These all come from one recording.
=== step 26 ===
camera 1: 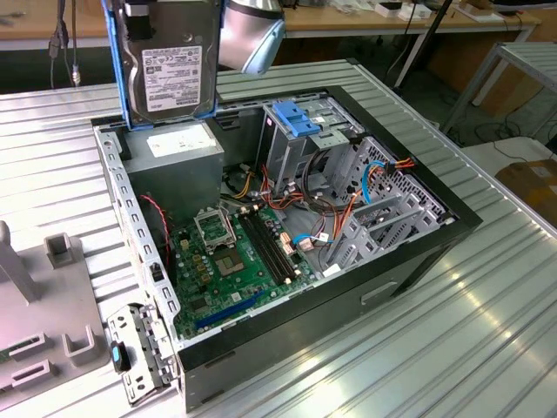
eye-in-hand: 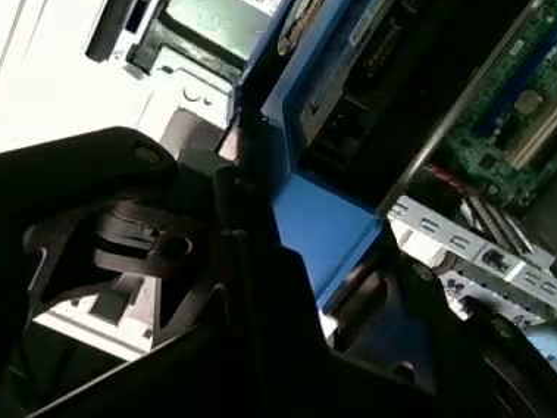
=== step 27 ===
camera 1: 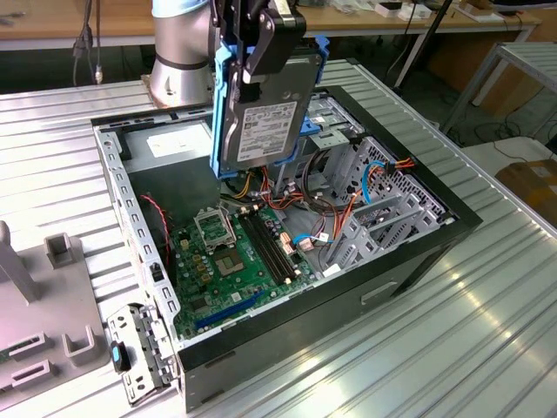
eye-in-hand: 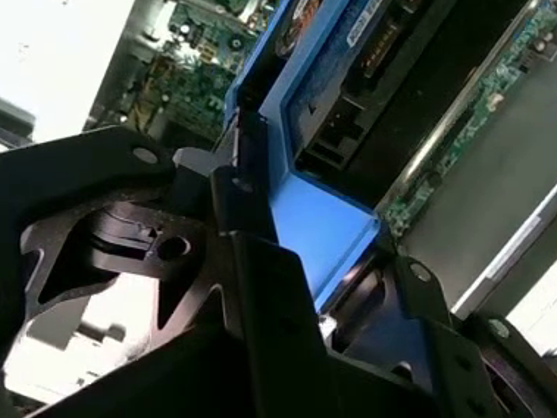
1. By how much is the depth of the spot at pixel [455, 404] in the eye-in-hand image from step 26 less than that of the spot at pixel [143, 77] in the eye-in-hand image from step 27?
338 mm
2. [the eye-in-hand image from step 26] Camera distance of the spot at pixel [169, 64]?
293 mm
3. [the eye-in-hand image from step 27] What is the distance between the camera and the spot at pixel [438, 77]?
124 mm
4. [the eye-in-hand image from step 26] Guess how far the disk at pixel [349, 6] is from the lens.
145 mm
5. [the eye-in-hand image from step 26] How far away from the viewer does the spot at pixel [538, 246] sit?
430 mm
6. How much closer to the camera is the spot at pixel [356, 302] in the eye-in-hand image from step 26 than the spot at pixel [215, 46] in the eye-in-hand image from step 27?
281 mm
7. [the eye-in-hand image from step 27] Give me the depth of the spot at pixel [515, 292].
327 mm
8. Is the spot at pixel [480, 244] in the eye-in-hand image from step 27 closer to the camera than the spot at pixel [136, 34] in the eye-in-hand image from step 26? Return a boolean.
false
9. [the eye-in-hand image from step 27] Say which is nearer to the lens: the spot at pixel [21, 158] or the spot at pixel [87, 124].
the spot at pixel [21, 158]
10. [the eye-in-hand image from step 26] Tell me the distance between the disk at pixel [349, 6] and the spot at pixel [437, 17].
31 mm
